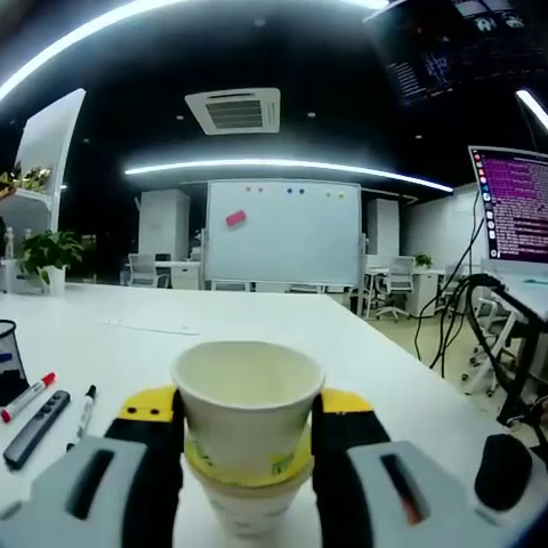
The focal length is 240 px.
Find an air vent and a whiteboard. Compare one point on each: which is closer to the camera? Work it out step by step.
Air vent: at (231, 111), depth ≈ 219.8 cm
Whiteboard: at (297, 236), depth ≈ 130.6 cm
Depths: 130.6 < 219.8
Closer: whiteboard
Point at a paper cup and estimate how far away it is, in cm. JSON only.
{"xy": [248, 393], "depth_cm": 12.7}
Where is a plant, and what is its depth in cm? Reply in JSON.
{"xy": [58, 250], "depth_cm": 84.7}
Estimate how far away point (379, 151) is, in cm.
305.4
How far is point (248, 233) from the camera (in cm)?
133.8
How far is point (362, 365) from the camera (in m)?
0.367
